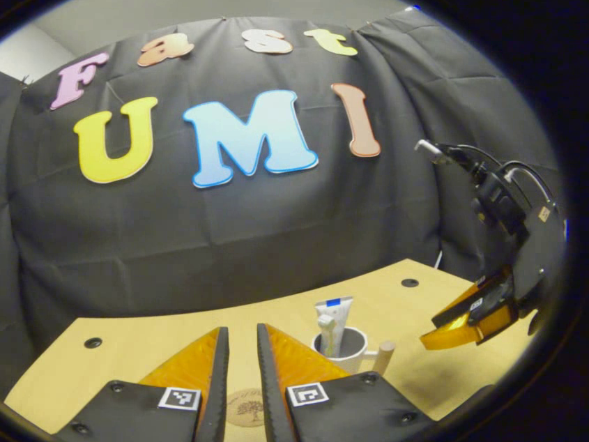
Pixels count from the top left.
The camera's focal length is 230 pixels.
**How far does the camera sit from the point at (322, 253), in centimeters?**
Approx. 72.9 centimeters.

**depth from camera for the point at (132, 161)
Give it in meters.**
Approx. 0.533 meters.

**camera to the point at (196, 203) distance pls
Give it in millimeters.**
Approx. 607 millimeters.

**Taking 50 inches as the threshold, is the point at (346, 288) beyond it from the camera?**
No.

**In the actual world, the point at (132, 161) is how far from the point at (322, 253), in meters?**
Approx. 0.701 meters.

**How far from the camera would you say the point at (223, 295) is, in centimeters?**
Approx. 64.5 centimeters.

